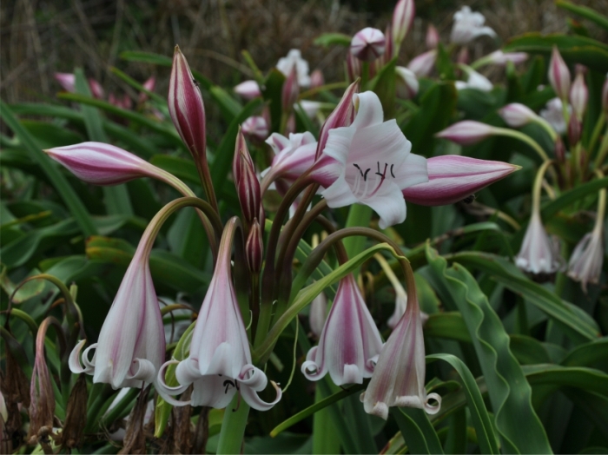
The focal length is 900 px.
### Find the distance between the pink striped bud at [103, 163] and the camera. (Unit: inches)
23.2

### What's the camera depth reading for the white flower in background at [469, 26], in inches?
67.4

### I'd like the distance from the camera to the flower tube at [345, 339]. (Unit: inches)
24.4

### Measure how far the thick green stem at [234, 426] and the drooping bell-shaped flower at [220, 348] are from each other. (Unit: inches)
4.3

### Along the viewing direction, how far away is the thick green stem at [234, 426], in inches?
24.3

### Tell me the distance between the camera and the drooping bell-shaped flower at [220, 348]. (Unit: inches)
20.9

